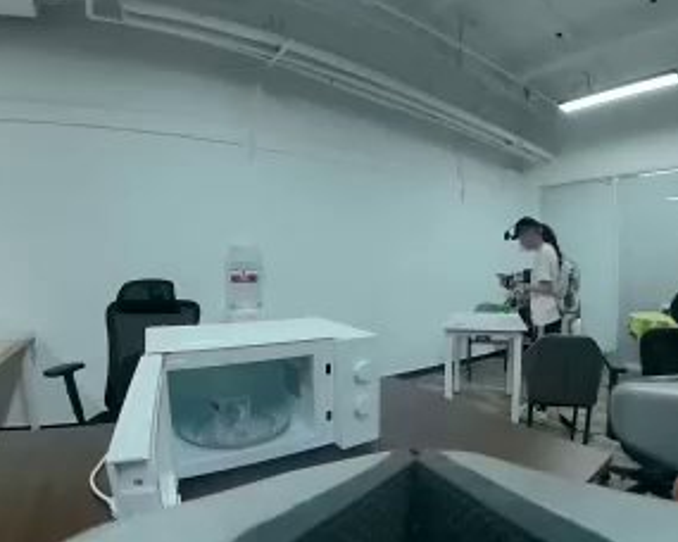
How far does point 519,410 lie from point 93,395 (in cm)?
302.1

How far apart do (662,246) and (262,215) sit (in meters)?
4.14

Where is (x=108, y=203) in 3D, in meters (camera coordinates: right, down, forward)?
(-1.580, -0.454, 2.310)

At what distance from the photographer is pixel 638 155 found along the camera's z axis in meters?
3.21

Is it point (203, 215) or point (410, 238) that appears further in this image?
point (410, 238)

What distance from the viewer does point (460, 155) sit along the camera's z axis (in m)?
3.91

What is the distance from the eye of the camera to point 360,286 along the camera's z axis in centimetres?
323.8

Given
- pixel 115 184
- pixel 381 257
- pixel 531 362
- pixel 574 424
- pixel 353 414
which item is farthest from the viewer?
pixel 381 257

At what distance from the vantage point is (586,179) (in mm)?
3779

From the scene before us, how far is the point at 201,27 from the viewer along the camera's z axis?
2160mm

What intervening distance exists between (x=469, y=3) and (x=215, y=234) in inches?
122.35

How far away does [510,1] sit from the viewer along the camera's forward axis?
8.753 ft

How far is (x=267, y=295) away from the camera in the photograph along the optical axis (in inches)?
111.45

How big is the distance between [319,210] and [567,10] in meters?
3.11

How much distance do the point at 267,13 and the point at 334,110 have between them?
1.00 meters

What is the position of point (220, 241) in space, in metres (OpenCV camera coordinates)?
(-0.883, -0.219, 2.669)

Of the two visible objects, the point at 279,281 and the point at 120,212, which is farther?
the point at 279,281

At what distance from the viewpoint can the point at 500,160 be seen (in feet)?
14.07

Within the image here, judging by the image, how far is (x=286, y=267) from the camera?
2907 millimetres

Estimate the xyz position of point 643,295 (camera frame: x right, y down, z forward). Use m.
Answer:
(3.407, 0.282, 3.152)

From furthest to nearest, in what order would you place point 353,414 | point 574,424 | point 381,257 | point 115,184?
point 381,257 → point 115,184 → point 574,424 → point 353,414

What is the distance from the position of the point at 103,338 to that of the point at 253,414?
6.587ft

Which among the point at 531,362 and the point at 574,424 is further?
the point at 574,424
